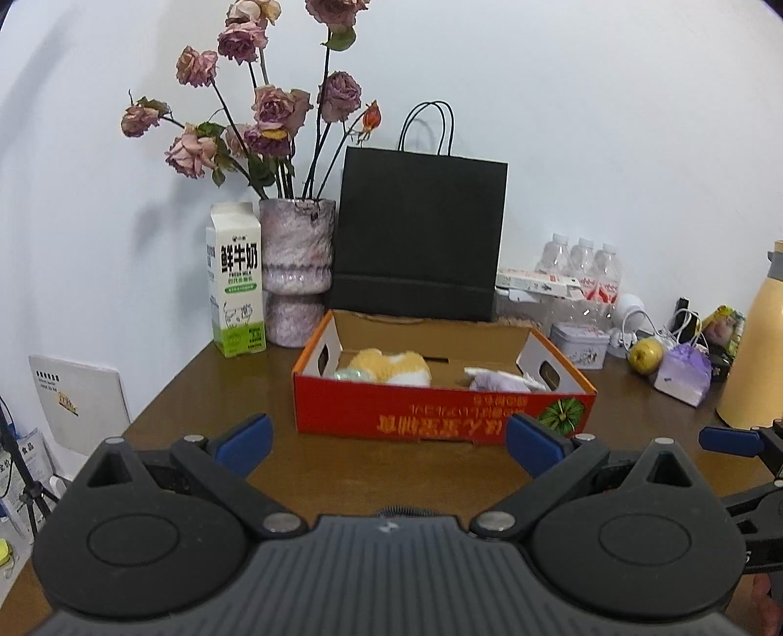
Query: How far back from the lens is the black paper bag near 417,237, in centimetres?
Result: 54.3 cm
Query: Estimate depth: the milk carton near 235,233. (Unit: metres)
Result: 0.483 m
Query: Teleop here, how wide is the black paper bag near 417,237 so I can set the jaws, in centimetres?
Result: 24.9 cm
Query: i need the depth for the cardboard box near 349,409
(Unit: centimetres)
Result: 35.8 cm
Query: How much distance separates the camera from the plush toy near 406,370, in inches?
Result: 16.6 in
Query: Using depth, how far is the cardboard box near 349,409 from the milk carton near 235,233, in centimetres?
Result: 31.0 cm
